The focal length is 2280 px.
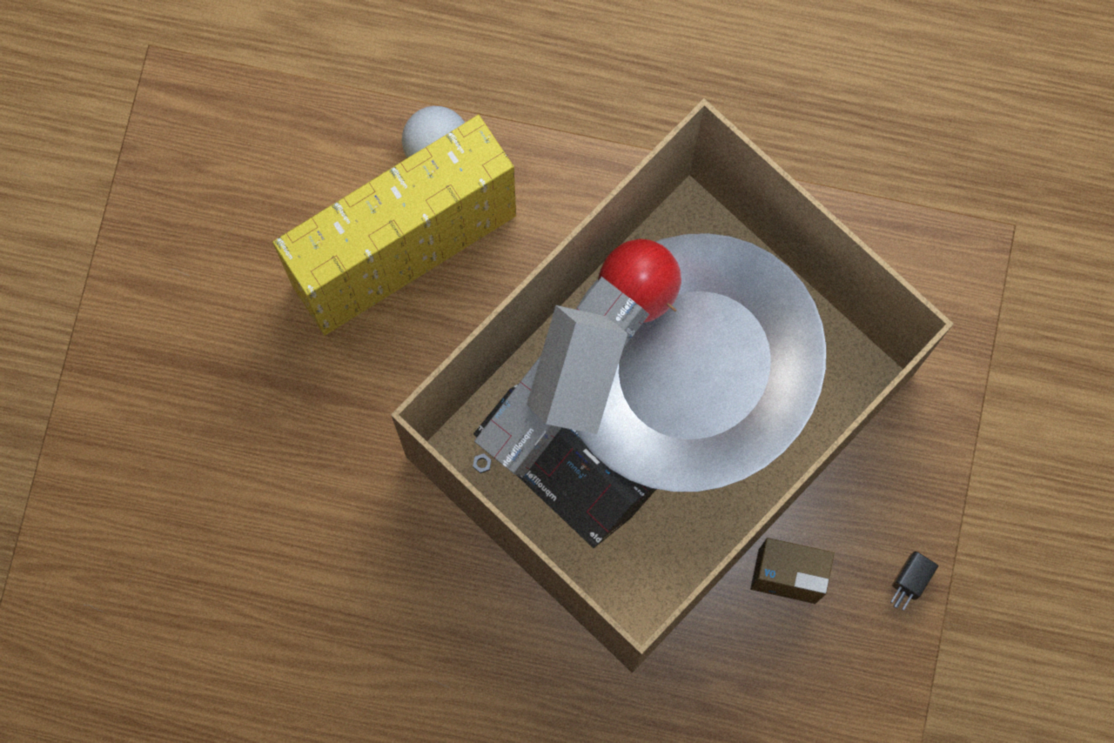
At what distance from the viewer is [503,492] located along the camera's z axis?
7.190ft

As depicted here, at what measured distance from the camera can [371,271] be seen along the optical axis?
83.38 inches

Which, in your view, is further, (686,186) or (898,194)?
(898,194)

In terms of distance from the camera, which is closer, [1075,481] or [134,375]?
[134,375]

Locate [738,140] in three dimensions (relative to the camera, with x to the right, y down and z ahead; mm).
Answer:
(163, -207, 2049)

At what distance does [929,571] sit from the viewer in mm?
2146

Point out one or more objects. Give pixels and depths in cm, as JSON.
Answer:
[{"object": "nut", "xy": [481, 458], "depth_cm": 219.2}, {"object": "charger", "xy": [913, 578], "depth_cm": 214.5}]

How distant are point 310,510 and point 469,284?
0.270m

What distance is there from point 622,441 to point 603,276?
0.504ft

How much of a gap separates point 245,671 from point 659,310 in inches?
20.49

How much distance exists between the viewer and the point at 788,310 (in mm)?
2098

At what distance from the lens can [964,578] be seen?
3024 millimetres

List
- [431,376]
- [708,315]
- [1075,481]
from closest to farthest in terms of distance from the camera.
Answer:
[431,376] → [708,315] → [1075,481]

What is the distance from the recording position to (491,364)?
2.165m

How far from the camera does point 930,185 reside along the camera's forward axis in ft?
10.283

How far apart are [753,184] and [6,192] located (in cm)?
137.7

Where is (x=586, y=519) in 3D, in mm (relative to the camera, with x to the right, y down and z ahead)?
(27, 136, 2096)

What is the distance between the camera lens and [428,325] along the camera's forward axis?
2228mm
